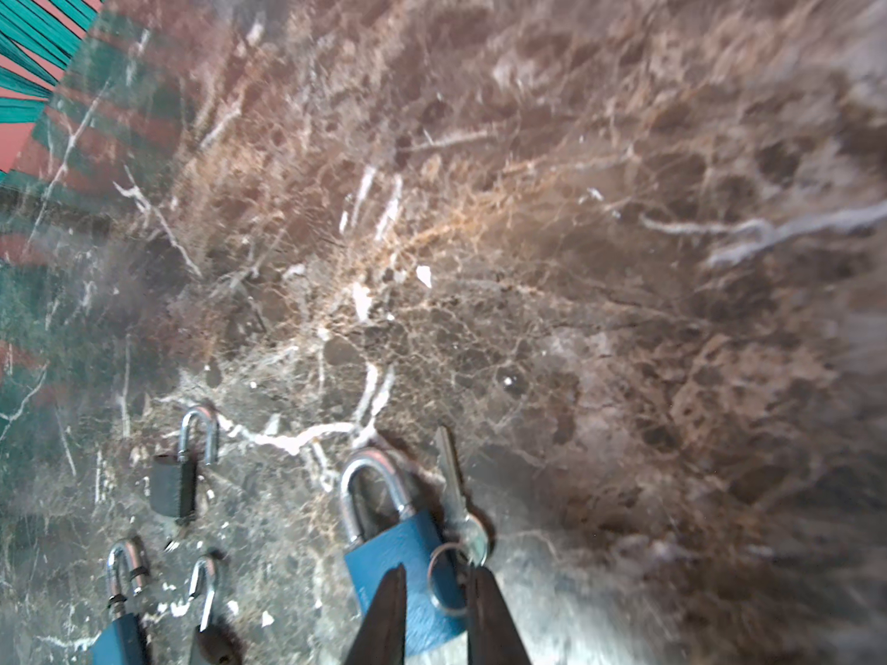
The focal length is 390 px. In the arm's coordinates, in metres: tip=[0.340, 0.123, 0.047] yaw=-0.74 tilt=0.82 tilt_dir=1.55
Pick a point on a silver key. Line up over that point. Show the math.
Silver key: at (449, 486)
Going straight down, the gripper lands at: (491, 548)
Gap right in the picture ≈ -0.013 m
Gap up in the picture ≈ 0.017 m
Picture right, in the arm's axes = (cos(yaw), sin(yaw)) = (cos(-0.74), sin(-0.74)) = (0.738, -0.674)
Picture up, in the arm's axes = (-sin(yaw), cos(yaw)) = (0.674, 0.738)
Move = gap right · picture right + gap up · picture up = -0.013 · (0.738, -0.674) + 0.017 · (0.674, 0.738) = (0.002, 0.021) m
New position = tip + move = (0.340, 0.123) + (0.002, 0.021) = (0.342, 0.144) m
Distance to move = √(0.002² + 0.021²) = 0.021 m
Lined up before moving (within 0.02 m)? 0.021 ≥ 0.02, so no
